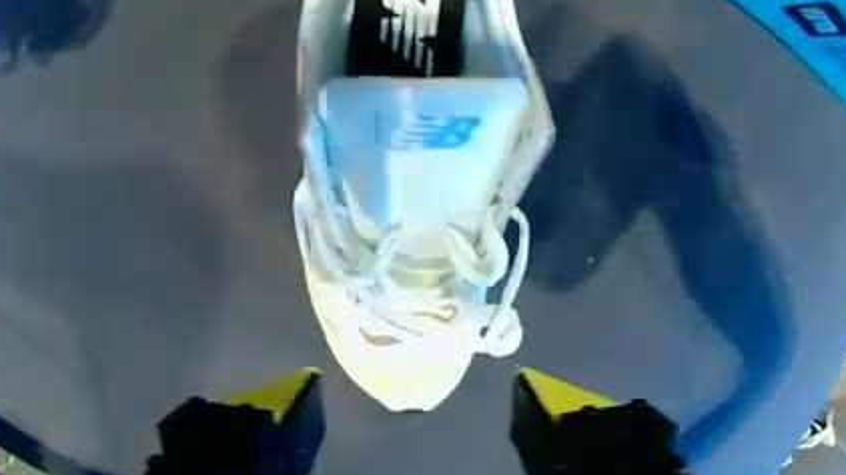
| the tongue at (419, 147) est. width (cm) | 6.0 |
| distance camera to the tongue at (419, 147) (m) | 0.133 |
